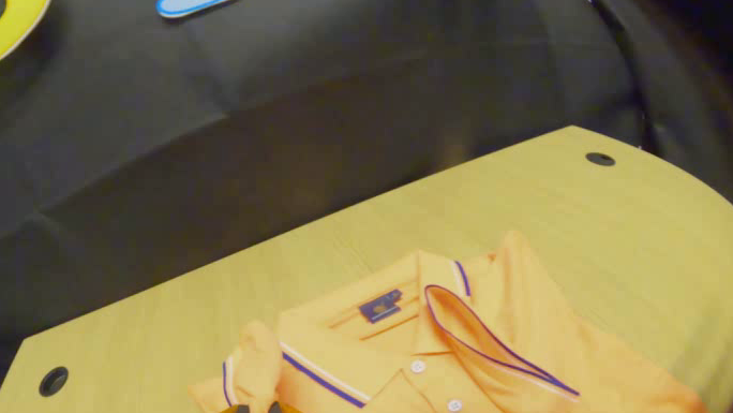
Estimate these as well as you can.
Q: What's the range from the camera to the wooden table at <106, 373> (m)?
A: roughly 0.249 meters
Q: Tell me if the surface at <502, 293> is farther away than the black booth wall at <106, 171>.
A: no
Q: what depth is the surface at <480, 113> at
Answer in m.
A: roughly 0.567 meters
